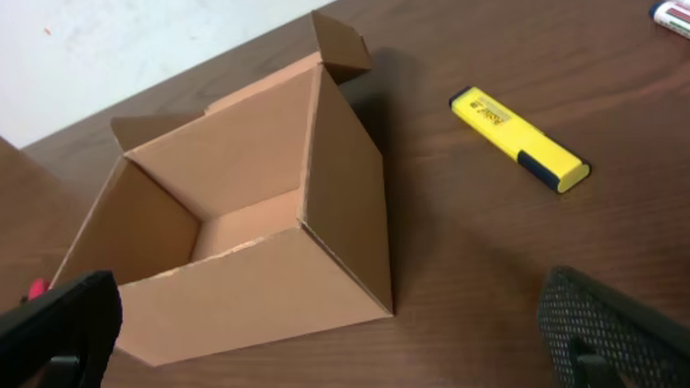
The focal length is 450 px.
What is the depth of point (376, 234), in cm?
28.1
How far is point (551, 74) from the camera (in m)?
0.323
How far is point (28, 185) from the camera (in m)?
0.772
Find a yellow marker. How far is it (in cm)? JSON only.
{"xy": [552, 163], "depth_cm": 25.3}
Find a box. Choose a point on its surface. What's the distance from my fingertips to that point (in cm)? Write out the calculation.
Where the fingertips would meet: at (322, 302), depth ≈ 9.5 cm
Box: at (234, 229), depth ≈ 39.1 cm
Ahead = object depth - fingertip depth = 39.1 - 9.5 = 29.6 cm
Right of the fingertips ≈ -7.8 cm
Down from the fingertips ≈ 4.4 cm
Straight-line distance = √(ahead² + right² + down²) = √(29.6² + (-7.8)² + 4.4²) = 30.9 cm
